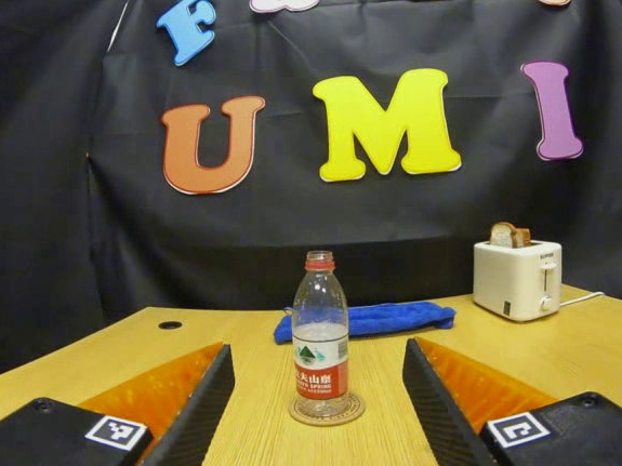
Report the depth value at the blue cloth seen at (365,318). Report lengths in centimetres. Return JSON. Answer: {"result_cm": 62.9}
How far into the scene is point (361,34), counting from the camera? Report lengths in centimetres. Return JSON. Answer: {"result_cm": 76.0}
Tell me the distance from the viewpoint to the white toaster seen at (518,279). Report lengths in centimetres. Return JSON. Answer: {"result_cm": 52.5}
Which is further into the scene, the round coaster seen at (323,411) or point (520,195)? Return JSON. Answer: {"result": "point (520,195)"}
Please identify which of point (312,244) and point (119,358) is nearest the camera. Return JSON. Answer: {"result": "point (119,358)"}
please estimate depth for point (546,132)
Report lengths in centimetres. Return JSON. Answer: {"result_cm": 69.5}
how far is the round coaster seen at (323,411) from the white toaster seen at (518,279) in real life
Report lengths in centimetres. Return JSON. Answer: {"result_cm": 42.0}
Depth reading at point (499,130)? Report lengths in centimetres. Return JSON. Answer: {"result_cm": 71.9}
